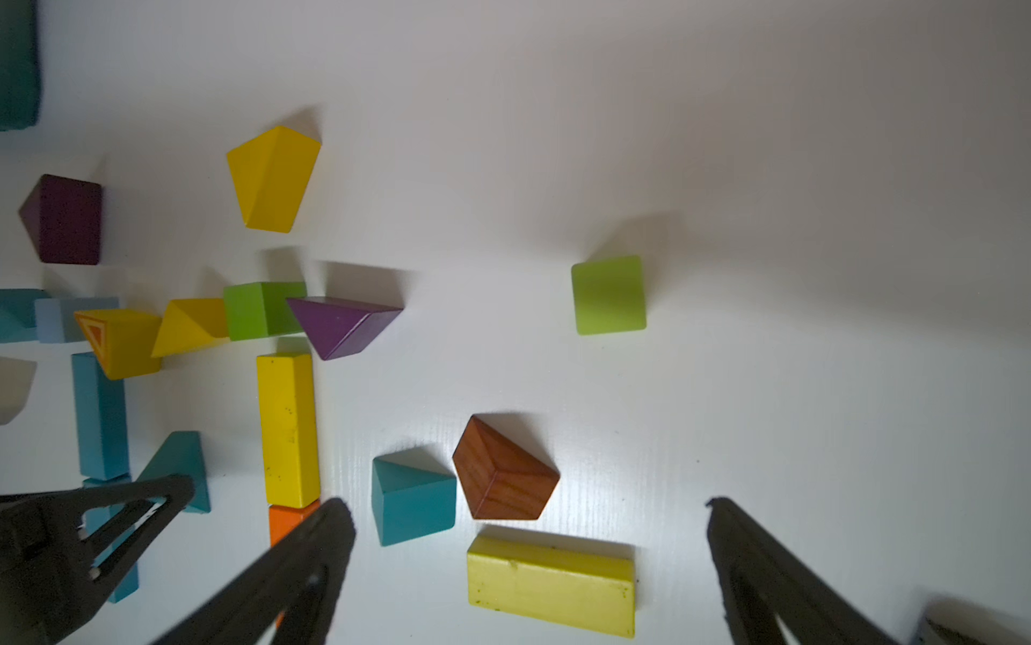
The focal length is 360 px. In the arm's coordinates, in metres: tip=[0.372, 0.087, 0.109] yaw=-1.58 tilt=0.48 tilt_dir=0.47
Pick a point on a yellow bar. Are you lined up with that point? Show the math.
Yellow bar: pixel (567, 587)
Spot straight below the gripper: (570, 409)
Offset right in the picture ≈ 0.000 m
Offset up in the picture ≈ -0.085 m
Picture right, in the arm's axes = (cos(yaw), sin(yaw)) = (cos(-1.58), sin(-1.58)) = (-0.009, -1.000)
Picture up, in the arm's axes = (-sin(yaw), cos(yaw)) = (1.000, -0.009)
Move = offset right * picture right + offset up * picture up = 0.000 * (-0.009, -1.000) + (-0.085) * (1.000, -0.009) = (-0.085, 0.001) m
New position = tip + move = (0.372, 0.087) + (-0.085, 0.001) = (0.287, 0.088) m
Distance to move = sqrt((-0.085)^2 + 0.001^2) = 0.085 m
Lined up (within 0.02 m)? 0.085 >= 0.02, so no
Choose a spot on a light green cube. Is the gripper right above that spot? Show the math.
Light green cube: pixel (607, 280)
Spot straight below the gripper: (570, 409)
Offset right in the picture ≈ 0.018 m
Offset up in the picture ≈ 0.063 m
Picture right, in the arm's axes = (cos(yaw), sin(yaw)) = (cos(-1.58), sin(-1.58)) = (-0.009, -1.000)
Picture up, in the arm's axes = (-sin(yaw), cos(yaw)) = (1.000, -0.009)
Move = offset right * picture right + offset up * picture up = 0.018 * (-0.009, -1.000) + 0.063 * (1.000, -0.009) = (0.063, -0.019) m
New position = tip + move = (0.372, 0.087) + (0.063, -0.019) = (0.435, 0.068) m
Distance to move = sqrt(0.063^2 + (-0.019)^2) = 0.066 m
Lined up (within 0.02 m)? 0.066 >= 0.02, so no
